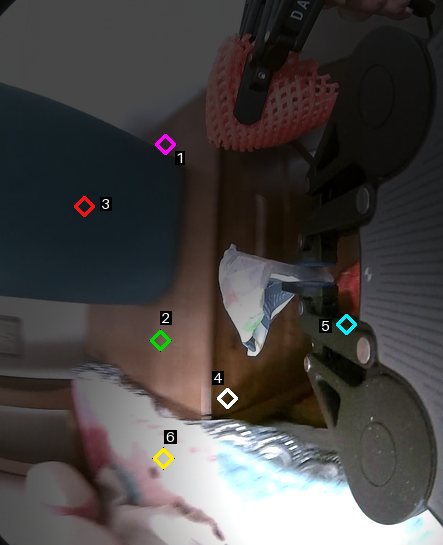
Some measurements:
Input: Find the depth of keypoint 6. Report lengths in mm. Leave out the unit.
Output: 247
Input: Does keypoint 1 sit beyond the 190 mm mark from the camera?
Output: Yes.
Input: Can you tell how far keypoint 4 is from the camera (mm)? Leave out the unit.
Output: 260
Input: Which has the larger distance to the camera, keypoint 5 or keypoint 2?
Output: keypoint 2
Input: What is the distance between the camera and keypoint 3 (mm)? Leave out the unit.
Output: 211
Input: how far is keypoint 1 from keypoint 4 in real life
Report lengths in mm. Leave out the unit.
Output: 364
